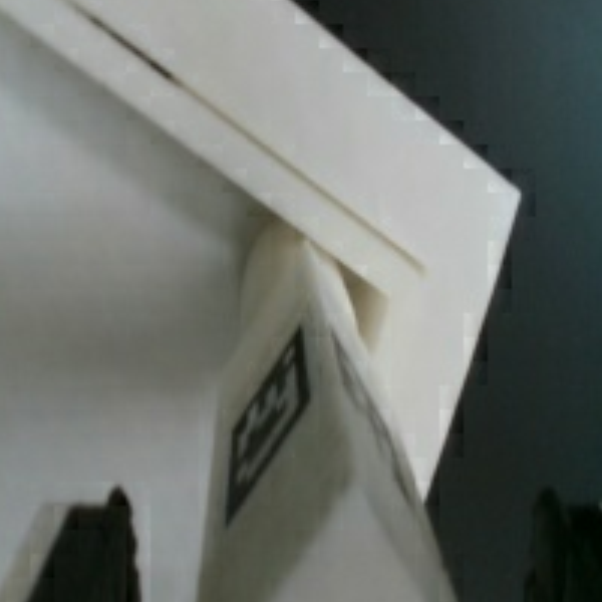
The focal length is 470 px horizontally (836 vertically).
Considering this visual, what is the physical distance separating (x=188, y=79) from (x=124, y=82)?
0.01 metres

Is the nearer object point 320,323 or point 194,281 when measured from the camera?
point 320,323

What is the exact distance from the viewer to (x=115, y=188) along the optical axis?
0.14m

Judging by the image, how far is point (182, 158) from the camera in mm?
141

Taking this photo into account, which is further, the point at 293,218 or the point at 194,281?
the point at 194,281

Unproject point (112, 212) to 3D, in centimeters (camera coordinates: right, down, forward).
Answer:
(-5.6, -1.5, 14.2)

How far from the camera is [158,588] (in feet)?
0.55

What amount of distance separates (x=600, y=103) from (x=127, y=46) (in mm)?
148

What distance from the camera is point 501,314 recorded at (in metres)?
0.17

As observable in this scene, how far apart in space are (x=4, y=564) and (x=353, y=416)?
0.468 feet

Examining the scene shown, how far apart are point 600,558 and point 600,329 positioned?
124mm

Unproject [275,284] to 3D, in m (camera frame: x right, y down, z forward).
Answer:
(-0.007, -0.002, 0.125)

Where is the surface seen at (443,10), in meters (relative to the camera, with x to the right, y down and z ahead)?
(0.044, -0.050, 0.145)

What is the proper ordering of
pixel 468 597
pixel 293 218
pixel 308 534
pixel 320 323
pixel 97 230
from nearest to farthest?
pixel 308 534 → pixel 320 323 → pixel 293 218 → pixel 97 230 → pixel 468 597

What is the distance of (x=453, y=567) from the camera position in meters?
0.19

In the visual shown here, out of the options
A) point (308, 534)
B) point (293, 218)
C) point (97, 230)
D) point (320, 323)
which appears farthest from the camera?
point (97, 230)

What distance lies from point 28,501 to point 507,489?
170 mm

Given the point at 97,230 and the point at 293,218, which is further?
the point at 97,230

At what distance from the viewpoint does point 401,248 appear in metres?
0.13

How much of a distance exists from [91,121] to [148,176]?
0.02 m

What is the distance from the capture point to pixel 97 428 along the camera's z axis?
155mm

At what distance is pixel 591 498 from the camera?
0.19m

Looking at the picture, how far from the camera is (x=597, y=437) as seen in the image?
18.5 centimetres
